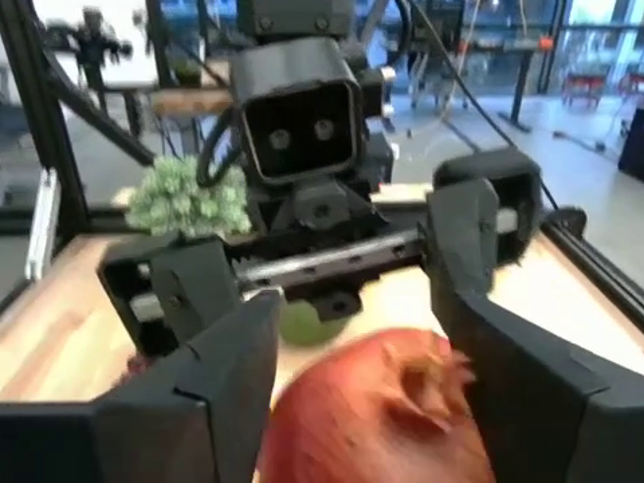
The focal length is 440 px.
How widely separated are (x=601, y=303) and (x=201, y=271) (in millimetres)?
527

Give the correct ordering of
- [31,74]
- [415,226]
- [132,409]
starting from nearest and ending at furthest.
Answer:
[132,409]
[415,226]
[31,74]

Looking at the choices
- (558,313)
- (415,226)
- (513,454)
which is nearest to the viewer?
(513,454)

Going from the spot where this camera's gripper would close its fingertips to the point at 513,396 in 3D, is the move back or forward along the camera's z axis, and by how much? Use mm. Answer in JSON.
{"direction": "back", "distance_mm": 34}

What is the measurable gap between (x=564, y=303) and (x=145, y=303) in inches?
19.73

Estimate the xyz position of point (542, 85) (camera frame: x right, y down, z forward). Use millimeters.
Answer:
(2282, -1615, 4408)

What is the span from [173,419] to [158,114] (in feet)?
5.787

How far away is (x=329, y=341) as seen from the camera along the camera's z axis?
45.8cm

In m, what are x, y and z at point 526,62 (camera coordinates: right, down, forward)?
(2.016, -1.763, 4.204)

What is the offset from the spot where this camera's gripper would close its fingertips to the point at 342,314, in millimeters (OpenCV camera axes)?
(-3, 18, 101)

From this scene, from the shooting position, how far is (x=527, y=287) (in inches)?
21.56

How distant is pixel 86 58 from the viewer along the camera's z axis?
1655 mm

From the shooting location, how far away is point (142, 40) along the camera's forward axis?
2.020m

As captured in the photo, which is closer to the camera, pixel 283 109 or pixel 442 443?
pixel 442 443

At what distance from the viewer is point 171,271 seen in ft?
0.526

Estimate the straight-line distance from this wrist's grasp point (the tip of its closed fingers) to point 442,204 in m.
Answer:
0.071

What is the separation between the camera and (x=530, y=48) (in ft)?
13.390

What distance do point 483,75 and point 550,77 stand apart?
2.419ft

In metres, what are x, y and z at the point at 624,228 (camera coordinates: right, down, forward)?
(1.728, -0.073, 2.425)

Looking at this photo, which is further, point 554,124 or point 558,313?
point 554,124

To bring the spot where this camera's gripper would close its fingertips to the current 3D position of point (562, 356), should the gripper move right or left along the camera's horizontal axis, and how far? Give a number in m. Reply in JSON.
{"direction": "right", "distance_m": 0.025}

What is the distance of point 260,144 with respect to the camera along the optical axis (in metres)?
0.177

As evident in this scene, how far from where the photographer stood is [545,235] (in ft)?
2.182

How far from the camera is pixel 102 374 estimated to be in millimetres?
424

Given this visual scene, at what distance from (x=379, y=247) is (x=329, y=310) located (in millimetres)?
43

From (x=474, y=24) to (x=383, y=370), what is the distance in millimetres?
4691

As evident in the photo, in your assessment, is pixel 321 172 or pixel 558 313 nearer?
pixel 321 172
